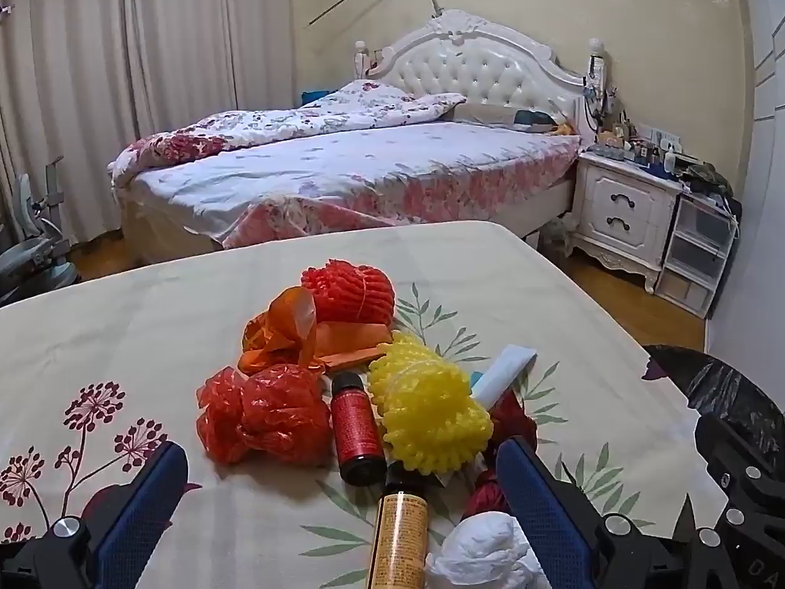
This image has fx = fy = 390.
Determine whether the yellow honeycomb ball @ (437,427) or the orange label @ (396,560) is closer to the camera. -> the orange label
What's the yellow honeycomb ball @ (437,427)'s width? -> 0.046 meters
